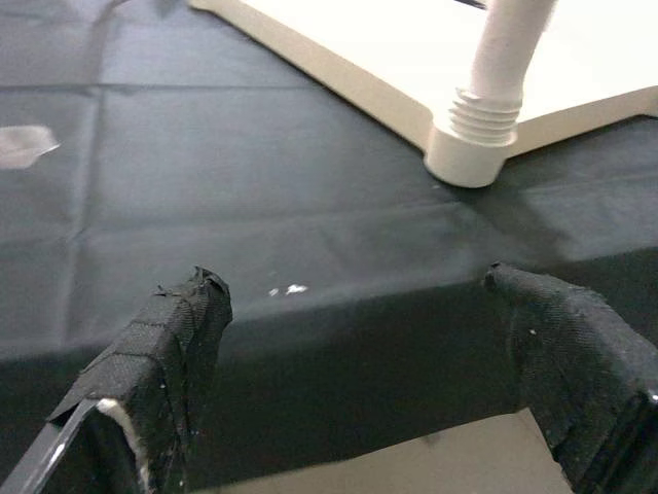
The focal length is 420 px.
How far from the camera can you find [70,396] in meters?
0.060

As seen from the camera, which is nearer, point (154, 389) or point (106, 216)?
point (154, 389)

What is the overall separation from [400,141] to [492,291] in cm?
24.6

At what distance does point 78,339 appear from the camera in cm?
18.1

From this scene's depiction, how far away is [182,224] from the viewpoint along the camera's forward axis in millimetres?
237

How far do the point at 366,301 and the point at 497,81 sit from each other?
0.145 meters

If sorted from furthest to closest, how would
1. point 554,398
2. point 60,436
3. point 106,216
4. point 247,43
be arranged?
point 247,43
point 106,216
point 554,398
point 60,436

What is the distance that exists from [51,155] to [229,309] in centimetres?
24.6

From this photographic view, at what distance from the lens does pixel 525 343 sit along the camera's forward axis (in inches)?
3.41

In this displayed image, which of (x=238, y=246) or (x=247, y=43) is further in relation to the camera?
(x=247, y=43)

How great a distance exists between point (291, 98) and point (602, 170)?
10.47 inches

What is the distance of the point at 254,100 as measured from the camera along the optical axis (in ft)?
1.206

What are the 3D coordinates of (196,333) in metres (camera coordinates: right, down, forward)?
(-0.026, 0.017, 0.081)

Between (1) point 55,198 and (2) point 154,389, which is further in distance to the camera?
(1) point 55,198

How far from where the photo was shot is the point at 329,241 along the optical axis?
0.239 meters

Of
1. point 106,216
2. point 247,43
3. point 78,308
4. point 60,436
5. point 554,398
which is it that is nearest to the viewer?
point 60,436

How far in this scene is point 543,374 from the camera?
0.080m

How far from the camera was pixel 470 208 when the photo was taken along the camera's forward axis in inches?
10.68

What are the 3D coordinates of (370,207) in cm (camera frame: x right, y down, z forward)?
(2.6, -2.6, 26.6)

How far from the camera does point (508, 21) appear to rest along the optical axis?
216 millimetres

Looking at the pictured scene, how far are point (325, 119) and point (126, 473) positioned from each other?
322 mm

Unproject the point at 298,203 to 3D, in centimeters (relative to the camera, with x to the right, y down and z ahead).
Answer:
(-2.0, -2.8, 26.2)

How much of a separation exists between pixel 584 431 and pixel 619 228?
0.808ft
